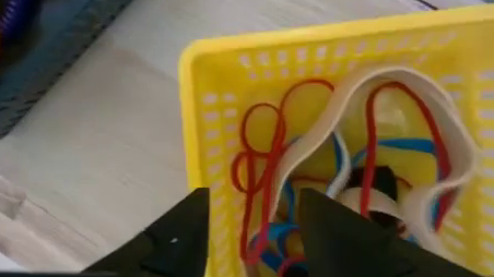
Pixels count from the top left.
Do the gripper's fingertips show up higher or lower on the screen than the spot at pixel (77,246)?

higher

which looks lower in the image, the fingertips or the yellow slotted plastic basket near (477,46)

the fingertips

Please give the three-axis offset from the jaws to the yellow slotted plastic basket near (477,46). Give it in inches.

right: 3.4, up: 1.7, forward: 1.7

